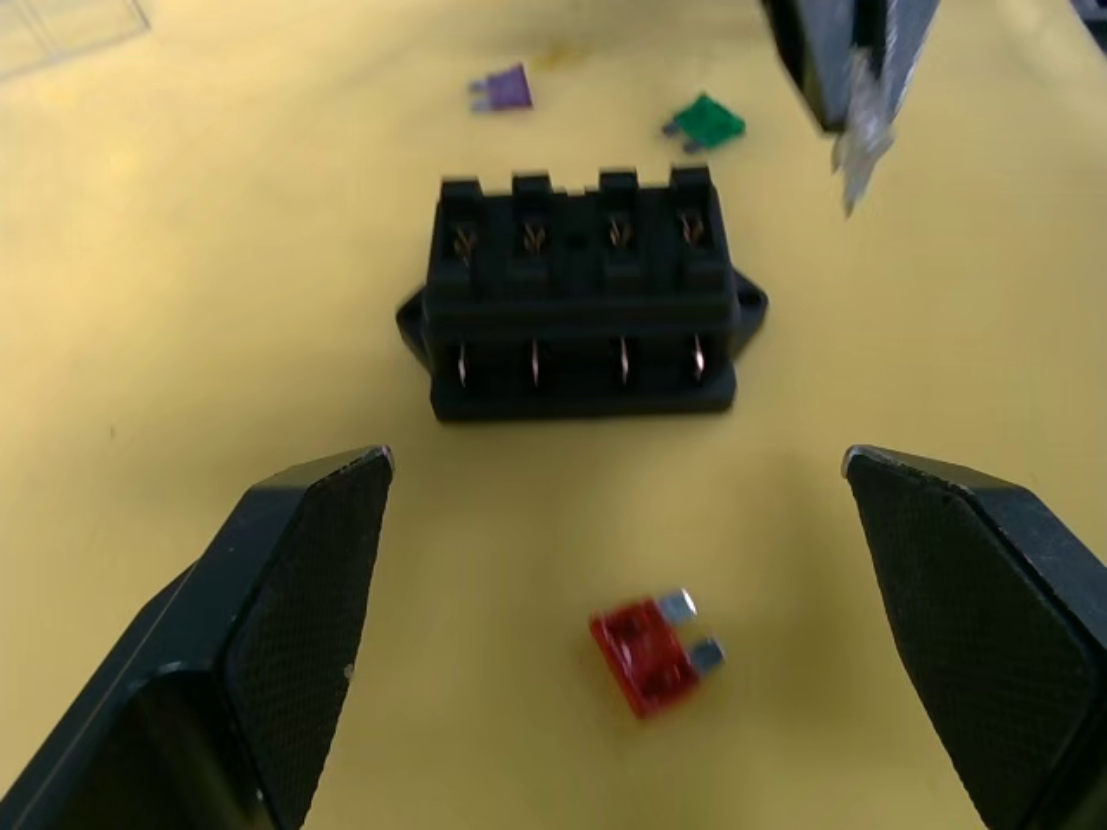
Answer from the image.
Query: Thinking about the red fuse at (651, 654), would the purple fuse at (504, 87) need to go farther away from the camera or closer to the camera to end up in the same spot?
Result: closer
Query: vertically in the picture, does the box at (585, 308) go down or up to reach the purple fuse at (504, 87)?
Result: up
Query: Is the box at (585, 308) at a smaller or larger distance from the camera than the purple fuse at (504, 87)? Say closer or farther.
Result: closer
Query: Does the box at (585, 308) measure more than 2.5 centimetres in width?
Result: yes
